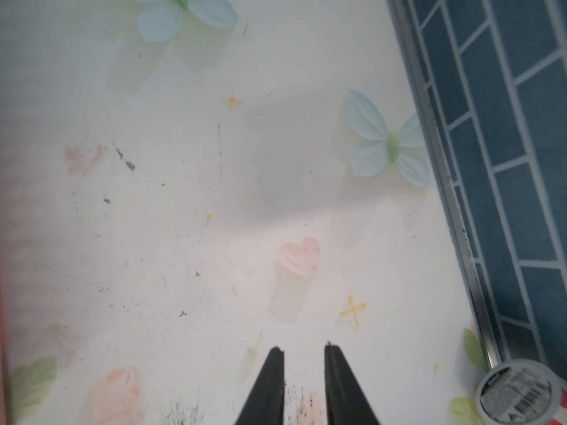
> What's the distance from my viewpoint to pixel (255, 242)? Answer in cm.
In camera coordinates, pixel (255, 242) has a depth of 21.9cm.
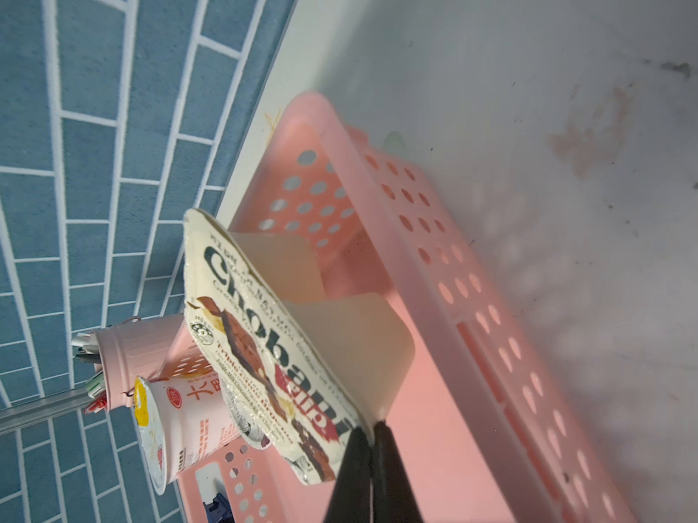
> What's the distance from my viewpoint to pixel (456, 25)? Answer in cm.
In camera coordinates, pixel (456, 25) has a depth of 14.9cm.
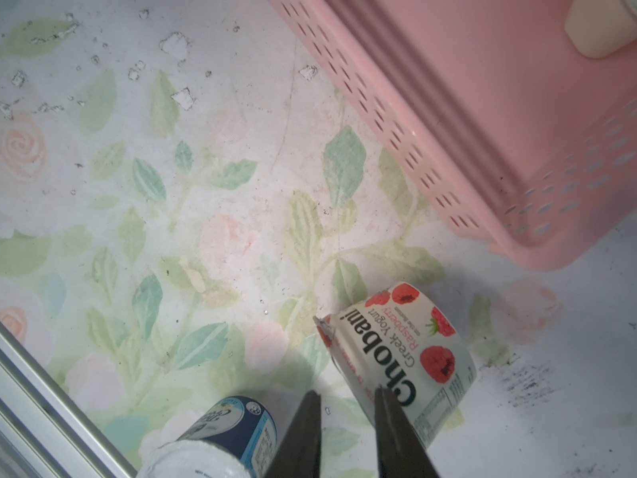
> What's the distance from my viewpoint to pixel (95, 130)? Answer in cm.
In camera coordinates, pixel (95, 130) has a depth of 22.4cm.
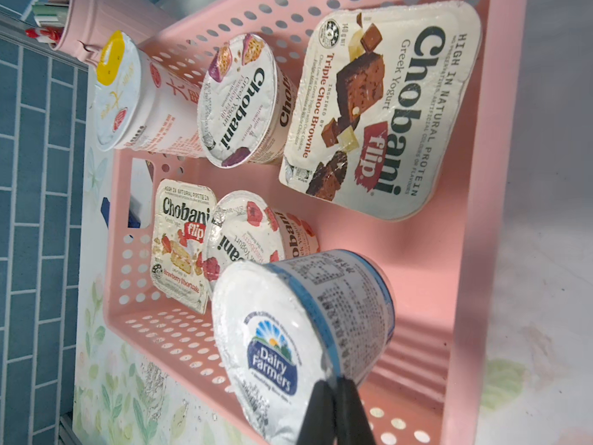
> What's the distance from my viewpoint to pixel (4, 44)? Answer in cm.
In camera coordinates, pixel (4, 44) has a depth of 61.2cm.
